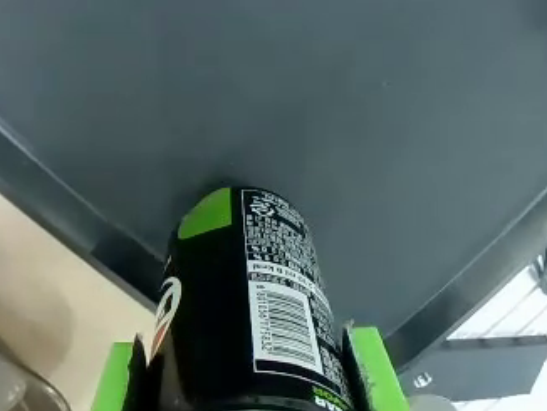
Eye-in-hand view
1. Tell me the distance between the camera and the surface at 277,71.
Approximately 21.6 centimeters
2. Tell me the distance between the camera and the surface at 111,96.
Approximately 20.6 centimeters
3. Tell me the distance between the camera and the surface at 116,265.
Approximately 22.6 centimeters
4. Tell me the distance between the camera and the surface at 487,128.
Approximately 24.4 centimeters
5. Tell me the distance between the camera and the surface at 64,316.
Approximately 24.1 centimeters
